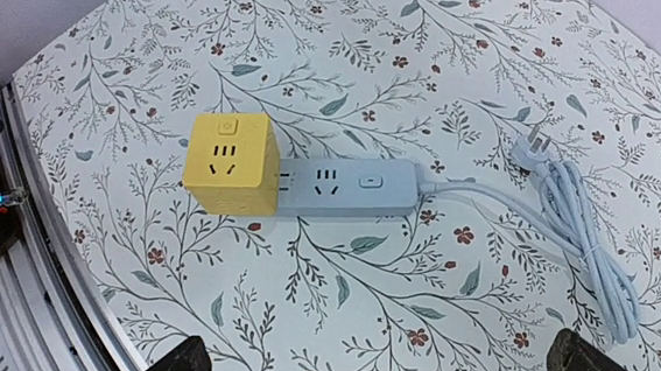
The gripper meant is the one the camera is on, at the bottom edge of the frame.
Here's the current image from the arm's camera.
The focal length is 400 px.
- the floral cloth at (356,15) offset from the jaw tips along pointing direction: 0.42 meters
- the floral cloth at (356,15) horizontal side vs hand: Left
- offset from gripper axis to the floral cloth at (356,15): Left by 0.02 meters and up by 0.05 meters
